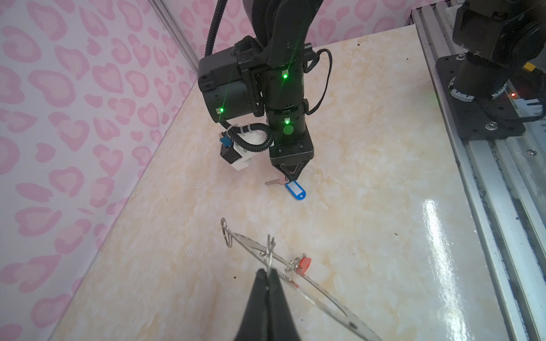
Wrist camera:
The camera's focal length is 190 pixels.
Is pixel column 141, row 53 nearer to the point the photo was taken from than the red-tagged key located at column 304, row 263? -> no
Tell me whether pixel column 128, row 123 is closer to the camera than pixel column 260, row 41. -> no
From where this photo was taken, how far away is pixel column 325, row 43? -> About 62.5 cm.
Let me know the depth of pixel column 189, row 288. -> That's 34.0 cm.
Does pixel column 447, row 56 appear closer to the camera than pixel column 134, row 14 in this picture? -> yes
